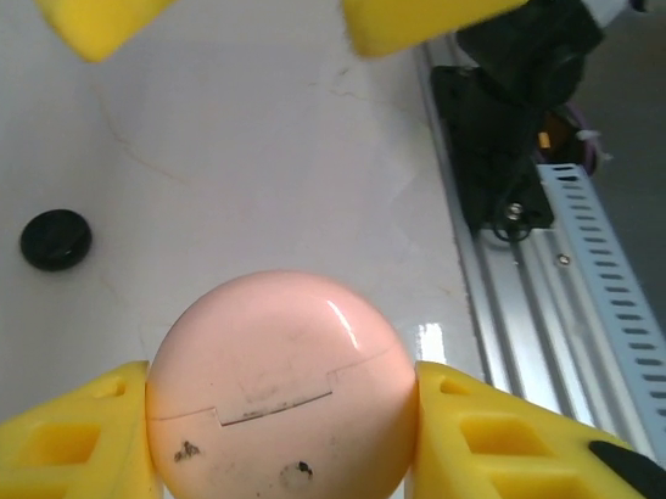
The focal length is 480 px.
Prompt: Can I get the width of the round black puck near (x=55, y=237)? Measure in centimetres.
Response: 4.9 cm

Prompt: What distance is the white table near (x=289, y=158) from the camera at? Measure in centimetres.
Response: 42.0 cm

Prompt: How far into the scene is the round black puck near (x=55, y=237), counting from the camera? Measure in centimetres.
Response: 34.0 cm

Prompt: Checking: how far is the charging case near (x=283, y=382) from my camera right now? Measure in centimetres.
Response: 7.8 cm

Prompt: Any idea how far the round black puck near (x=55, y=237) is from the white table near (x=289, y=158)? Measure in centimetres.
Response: 19.8 cm

